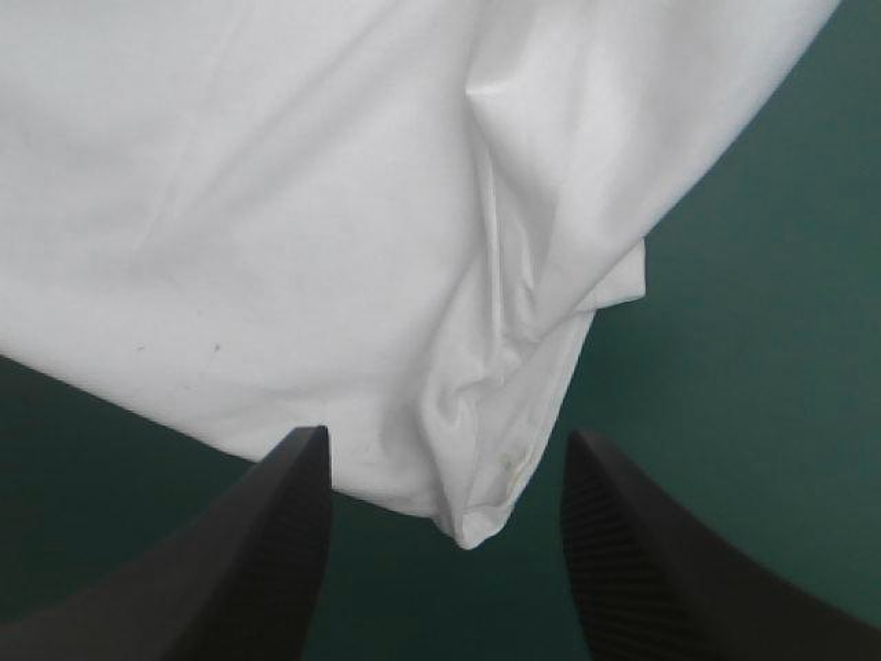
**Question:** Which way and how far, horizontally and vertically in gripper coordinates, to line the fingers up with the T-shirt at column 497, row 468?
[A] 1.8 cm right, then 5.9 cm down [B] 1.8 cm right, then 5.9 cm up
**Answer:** A

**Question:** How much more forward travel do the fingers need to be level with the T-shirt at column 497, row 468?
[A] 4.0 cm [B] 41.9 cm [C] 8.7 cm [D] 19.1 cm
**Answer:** C

